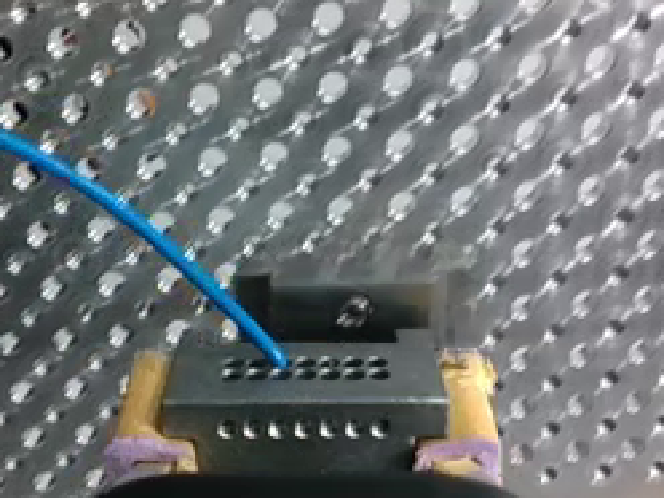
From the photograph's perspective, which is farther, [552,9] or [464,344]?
[464,344]

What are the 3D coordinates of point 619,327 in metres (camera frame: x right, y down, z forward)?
(0.099, 0.027, 0.283)

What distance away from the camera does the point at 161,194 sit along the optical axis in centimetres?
26.1

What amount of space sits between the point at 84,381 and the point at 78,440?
26mm

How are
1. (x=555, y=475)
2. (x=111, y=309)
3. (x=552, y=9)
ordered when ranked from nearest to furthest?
(x=552, y=9)
(x=111, y=309)
(x=555, y=475)

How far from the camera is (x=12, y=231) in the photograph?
265 millimetres

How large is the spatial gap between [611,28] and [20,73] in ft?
0.58

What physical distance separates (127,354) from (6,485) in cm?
7.7

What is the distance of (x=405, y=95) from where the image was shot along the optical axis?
9.84 inches

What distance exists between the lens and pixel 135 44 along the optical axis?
243mm

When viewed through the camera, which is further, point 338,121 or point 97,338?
point 97,338

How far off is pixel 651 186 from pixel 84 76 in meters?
0.18

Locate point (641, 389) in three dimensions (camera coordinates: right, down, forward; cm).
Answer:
(11.0, 5.0, 29.1)

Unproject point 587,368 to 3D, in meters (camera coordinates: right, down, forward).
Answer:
(0.090, 0.042, 0.288)

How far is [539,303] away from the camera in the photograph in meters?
0.28

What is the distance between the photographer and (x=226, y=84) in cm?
24.8

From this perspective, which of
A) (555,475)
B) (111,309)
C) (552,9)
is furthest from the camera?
(555,475)

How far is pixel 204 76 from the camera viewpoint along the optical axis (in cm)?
24.7

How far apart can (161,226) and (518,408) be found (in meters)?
0.14

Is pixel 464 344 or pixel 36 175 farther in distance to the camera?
pixel 464 344

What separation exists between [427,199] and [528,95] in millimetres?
44

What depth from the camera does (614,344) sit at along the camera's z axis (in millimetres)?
284

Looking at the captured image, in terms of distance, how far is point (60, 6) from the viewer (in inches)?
9.38
